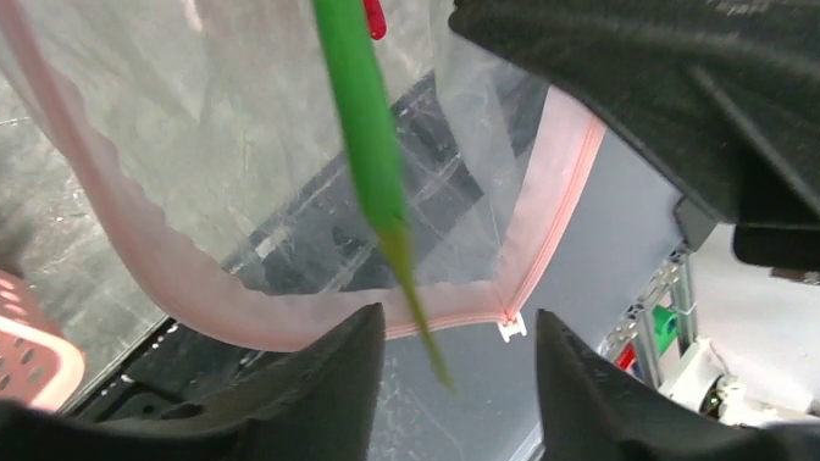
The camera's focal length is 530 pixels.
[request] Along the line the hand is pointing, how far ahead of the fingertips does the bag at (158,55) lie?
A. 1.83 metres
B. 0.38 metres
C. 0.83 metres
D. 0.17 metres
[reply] D
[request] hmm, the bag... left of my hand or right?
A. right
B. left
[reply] B
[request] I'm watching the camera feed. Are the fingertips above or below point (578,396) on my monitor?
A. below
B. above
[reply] B
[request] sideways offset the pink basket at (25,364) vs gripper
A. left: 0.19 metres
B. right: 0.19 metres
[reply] A
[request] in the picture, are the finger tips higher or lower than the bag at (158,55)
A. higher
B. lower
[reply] B
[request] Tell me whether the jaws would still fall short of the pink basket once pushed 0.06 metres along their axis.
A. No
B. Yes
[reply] A
